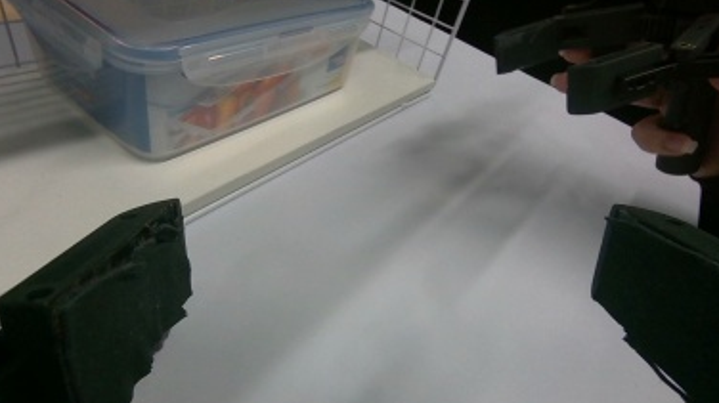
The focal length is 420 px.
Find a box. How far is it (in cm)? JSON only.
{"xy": [186, 50], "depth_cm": 18.8}
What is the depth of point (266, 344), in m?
0.181
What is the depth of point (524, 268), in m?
0.256
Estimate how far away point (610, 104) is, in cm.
18.7
